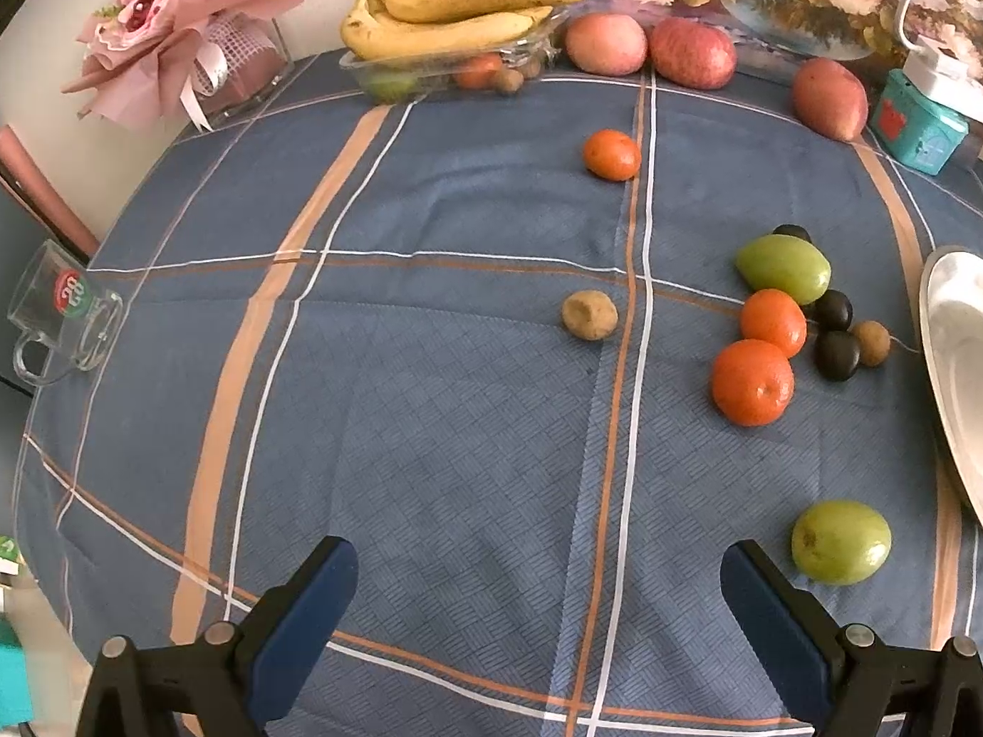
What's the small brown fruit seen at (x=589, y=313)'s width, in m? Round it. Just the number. 0.03
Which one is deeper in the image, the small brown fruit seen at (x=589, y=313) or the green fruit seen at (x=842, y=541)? small brown fruit
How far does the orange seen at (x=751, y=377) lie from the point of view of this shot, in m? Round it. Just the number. 0.17
